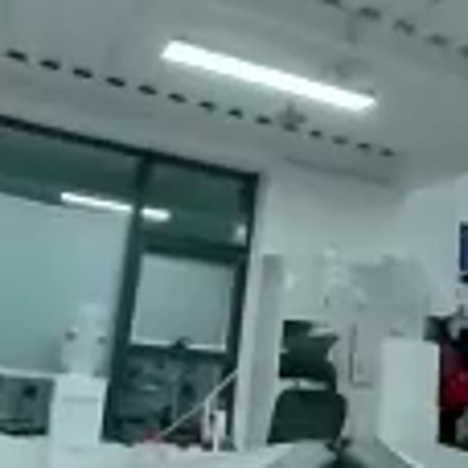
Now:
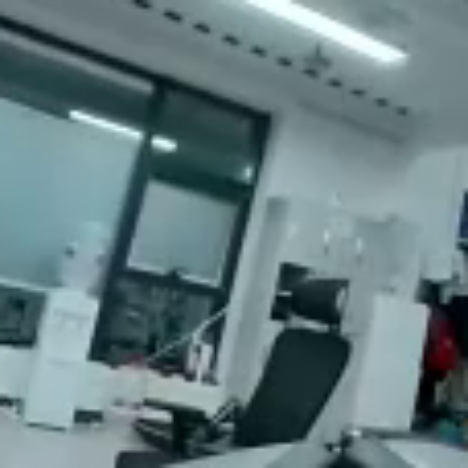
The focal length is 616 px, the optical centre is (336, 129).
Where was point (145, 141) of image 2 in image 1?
[136, 215]
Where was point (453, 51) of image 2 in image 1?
[422, 89]
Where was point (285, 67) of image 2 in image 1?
[264, 125]
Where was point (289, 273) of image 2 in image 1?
[291, 329]
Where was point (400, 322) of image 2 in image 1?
[410, 363]
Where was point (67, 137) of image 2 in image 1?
[58, 220]
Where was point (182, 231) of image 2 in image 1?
[182, 301]
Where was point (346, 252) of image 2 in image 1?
[347, 301]
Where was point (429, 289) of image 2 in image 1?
[436, 326]
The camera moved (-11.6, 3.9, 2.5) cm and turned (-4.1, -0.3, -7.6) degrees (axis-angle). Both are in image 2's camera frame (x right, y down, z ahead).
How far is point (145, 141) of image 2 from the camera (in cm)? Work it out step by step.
Same point in image 1: (136, 215)
Lens distortion: too large to triangulate
Depth ~ 463.8 cm
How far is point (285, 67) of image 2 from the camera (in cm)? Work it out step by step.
Same point in image 1: (264, 125)
Lens distortion: small
With the camera's turn undone = (264, 125) rotated by (4.1, 0.3, 7.6) degrees = (271, 72)
Disparity in x = 271 - 285 = -14 px
Pixels from centre = 271 - 336 = -65 px
Depth = (focal length * move right - pixels from centre * move ahead) / disparity = (616 * (-11.6) - (-65) * 2.5) / (-14) = (-7145.6 - (-162.5)) / (-14) = -6983.1 / (-14) = 498.8 cm
